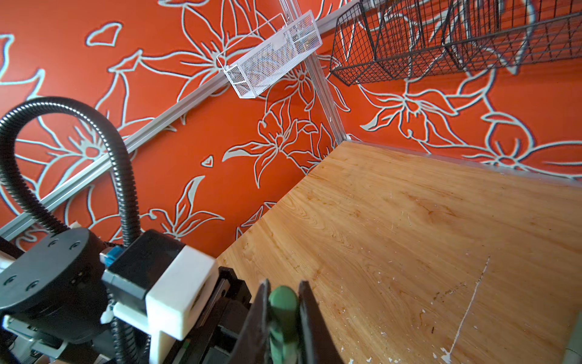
depth reading for point (356, 262) (millimeters)	452
range to point (295, 52) (millimeters)	548
point (498, 150) distance from lens (millimeters)	448
point (217, 45) to point (356, 262) dist (millimeters)	660
point (437, 91) distance from lens (millimeters)	475
